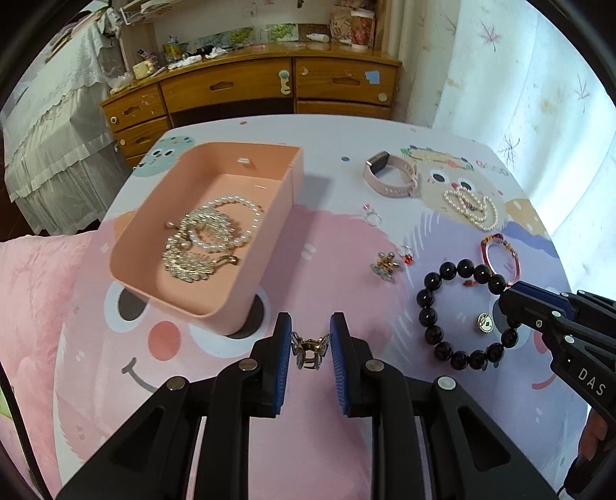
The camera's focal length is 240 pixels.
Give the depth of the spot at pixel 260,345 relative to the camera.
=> approximately 97 mm
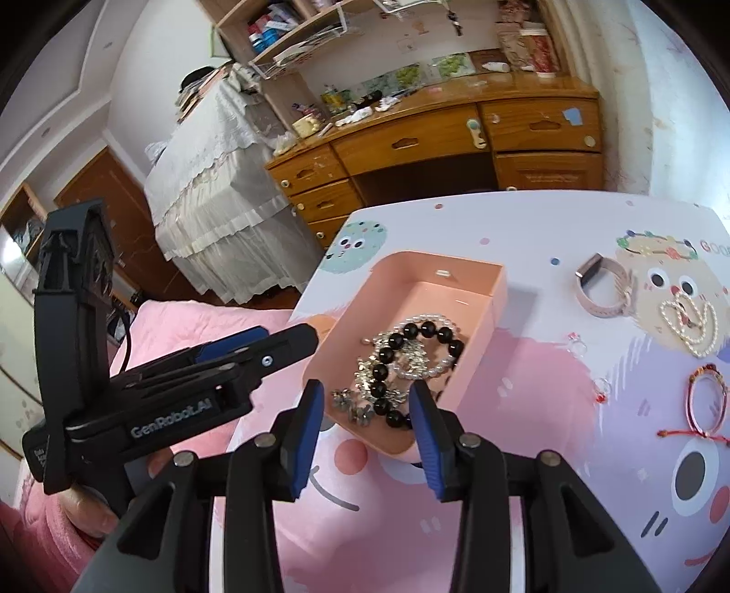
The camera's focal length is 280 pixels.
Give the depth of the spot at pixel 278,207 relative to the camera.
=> approximately 1159 mm
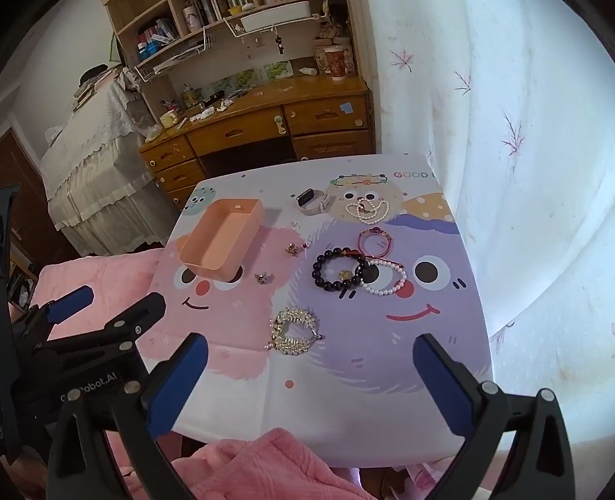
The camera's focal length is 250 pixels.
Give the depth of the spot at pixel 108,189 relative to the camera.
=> approximately 1104 mm
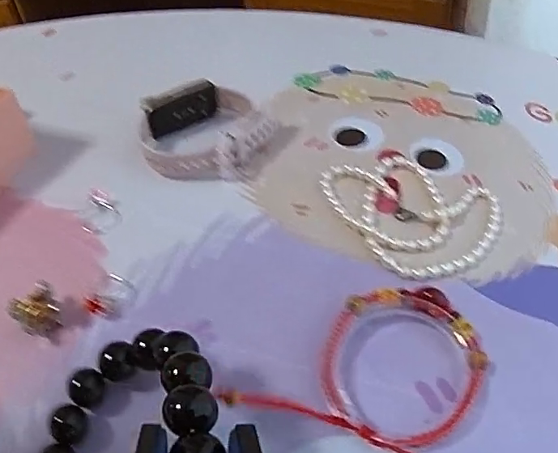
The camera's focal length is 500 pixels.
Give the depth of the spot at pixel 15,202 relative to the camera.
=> approximately 246 mm
